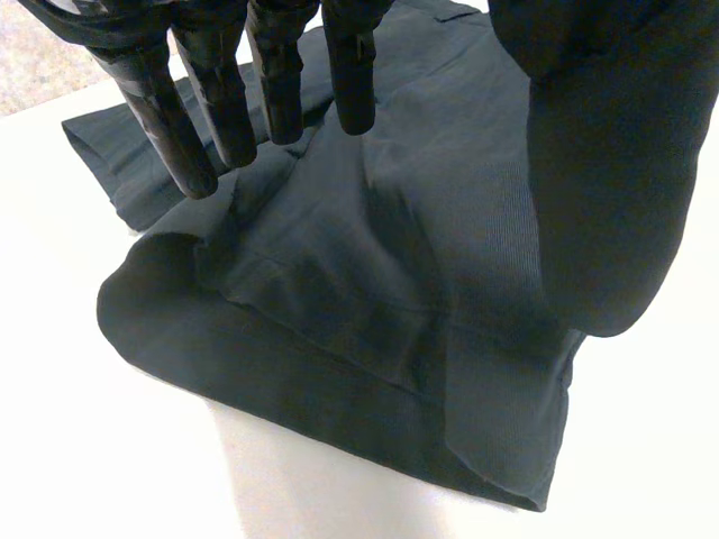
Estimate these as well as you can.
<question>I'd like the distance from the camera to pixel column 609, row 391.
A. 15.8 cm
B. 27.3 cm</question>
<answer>B</answer>
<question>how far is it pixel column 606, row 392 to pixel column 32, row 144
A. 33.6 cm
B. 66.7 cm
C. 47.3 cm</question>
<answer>B</answer>
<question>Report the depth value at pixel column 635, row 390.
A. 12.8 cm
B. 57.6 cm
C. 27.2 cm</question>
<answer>C</answer>
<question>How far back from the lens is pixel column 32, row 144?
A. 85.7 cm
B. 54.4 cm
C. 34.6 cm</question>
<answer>B</answer>
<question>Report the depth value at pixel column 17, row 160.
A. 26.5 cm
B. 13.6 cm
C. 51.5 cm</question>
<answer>C</answer>
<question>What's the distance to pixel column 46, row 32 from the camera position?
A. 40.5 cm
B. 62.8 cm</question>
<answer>B</answer>
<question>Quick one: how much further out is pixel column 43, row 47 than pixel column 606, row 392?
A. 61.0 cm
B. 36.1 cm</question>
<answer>B</answer>
